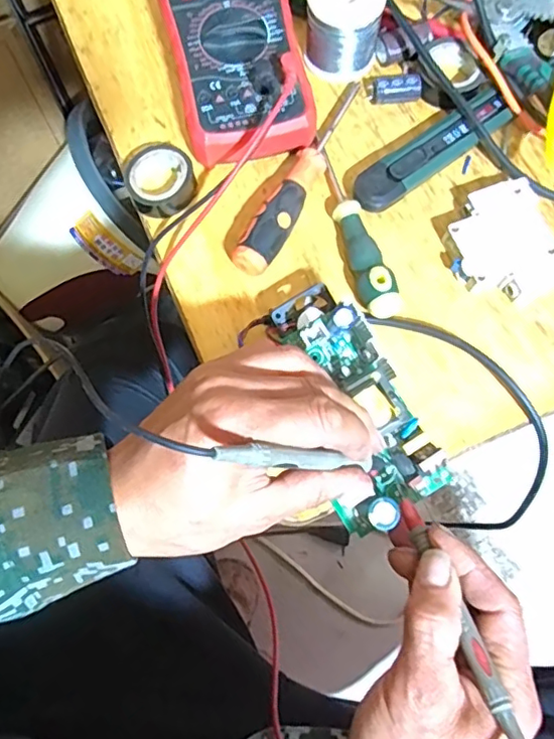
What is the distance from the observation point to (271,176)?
16.11 inches

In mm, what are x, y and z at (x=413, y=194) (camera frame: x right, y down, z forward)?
(95, -122, 402)

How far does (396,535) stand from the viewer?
0.321 metres

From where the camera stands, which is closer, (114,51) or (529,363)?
(529,363)

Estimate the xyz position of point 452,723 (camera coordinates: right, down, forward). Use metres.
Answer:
(0.078, 0.157, 0.256)

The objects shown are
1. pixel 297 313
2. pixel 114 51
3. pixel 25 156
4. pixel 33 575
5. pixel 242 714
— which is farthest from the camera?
pixel 25 156

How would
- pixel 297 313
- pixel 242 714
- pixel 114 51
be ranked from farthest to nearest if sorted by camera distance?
pixel 114 51 > pixel 242 714 > pixel 297 313

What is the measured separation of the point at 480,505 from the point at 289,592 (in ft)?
1.039

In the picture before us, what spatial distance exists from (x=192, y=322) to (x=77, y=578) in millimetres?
171

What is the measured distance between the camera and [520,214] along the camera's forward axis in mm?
381

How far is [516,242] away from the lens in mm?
378

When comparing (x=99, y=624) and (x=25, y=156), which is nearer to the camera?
(x=99, y=624)

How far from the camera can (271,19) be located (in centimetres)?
39.3

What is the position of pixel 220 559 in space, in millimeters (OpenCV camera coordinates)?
(-81, 270, 819)

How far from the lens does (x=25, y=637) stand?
42.2cm

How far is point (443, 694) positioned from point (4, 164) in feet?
2.695

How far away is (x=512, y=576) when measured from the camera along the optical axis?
83.7 cm

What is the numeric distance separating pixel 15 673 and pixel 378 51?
52.2 centimetres

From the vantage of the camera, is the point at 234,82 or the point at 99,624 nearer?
the point at 234,82

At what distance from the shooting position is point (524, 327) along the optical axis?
37.4cm

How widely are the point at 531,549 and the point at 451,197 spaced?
63.8 centimetres

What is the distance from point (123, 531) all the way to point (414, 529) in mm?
153

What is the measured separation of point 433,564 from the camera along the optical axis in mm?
288
